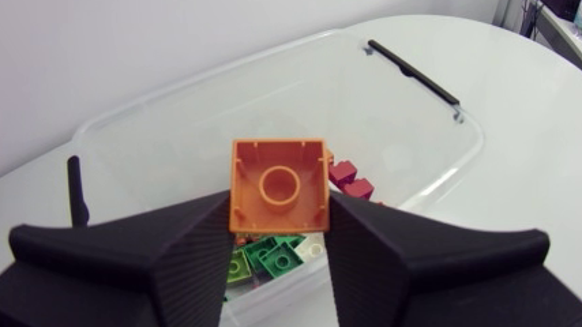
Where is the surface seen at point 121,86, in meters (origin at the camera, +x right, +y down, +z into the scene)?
(-0.284, -0.121, 0.451)

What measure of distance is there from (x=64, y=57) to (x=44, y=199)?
22.2 centimetres

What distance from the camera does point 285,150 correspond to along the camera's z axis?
0.339ft

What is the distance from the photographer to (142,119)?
0.767 ft

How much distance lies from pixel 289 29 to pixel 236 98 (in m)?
0.372

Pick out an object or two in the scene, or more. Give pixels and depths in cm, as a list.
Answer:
- orange brick (280,181): 10.3 cm

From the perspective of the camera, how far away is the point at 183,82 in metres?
0.238

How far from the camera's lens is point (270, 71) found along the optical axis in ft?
0.896

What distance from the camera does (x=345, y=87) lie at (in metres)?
0.320

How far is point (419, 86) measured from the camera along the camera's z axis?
233 millimetres

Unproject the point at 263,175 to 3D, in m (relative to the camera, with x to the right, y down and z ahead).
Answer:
(-0.009, 0.004, 0.099)

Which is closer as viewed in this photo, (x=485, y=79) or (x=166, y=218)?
(x=166, y=218)

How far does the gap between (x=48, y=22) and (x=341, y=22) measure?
59.0 centimetres

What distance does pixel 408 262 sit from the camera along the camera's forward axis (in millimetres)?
43

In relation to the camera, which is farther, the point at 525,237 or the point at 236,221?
the point at 236,221

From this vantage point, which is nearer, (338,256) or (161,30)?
(338,256)

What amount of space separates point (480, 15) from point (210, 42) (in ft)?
3.860

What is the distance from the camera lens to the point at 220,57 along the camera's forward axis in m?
0.530
